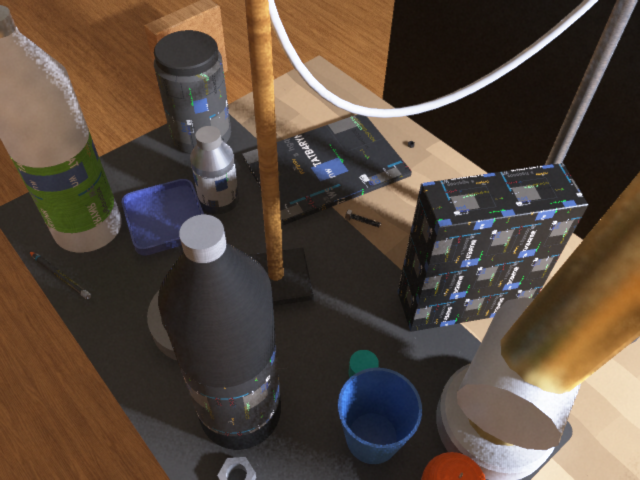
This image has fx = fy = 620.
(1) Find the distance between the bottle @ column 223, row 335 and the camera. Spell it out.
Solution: forty-six centimetres
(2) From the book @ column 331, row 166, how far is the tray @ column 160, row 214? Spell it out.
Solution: twenty-four centimetres
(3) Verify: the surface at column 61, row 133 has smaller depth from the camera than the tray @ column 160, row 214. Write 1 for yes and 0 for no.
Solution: 1
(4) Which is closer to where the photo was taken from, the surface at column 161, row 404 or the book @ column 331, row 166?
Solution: the surface at column 161, row 404
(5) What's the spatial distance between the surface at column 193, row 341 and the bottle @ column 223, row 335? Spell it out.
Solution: two centimetres
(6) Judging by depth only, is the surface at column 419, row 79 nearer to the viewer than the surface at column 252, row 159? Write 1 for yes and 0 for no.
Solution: 0
